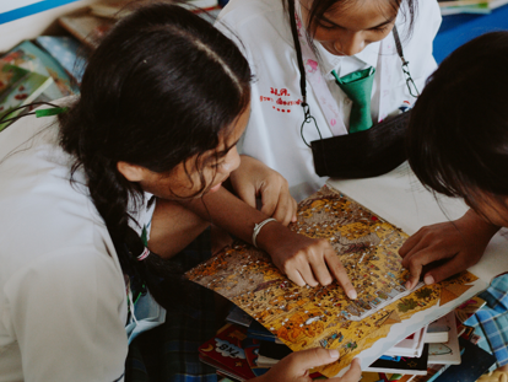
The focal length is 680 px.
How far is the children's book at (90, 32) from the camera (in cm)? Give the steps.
Opposite edges: (60, 16), (97, 46)
Physical span ~ 12.6 cm
Apparent span = sqrt((97 - 60)**2 + (46 - 16)**2) = 48 px
Depth = focal length * physical span / apparent span = 680 * 12.6 / 48 = 178.5 cm
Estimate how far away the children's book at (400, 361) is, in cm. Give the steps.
Opposite edges: (365, 370), (426, 370)
Physical span ~ 8.5 cm
Apparent span = 426 - 365 = 61 px
Depth = focal length * physical span / apparent span = 680 * 8.5 / 61 = 94.8 cm
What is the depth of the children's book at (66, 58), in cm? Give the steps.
Opposite edges: (37, 37), (81, 81)
Physical span ~ 16.2 cm
Apparent span = sqrt((81 - 37)**2 + (81 - 37)**2) = 62 px
Depth = focal length * physical span / apparent span = 680 * 16.2 / 62 = 177.7 cm
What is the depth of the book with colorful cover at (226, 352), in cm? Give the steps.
Opposite edges: (229, 323), (229, 377)
Physical span ~ 8.2 cm
Apparent span = 377 - 323 = 54 px
Depth = focal length * physical span / apparent span = 680 * 8.2 / 54 = 103.3 cm
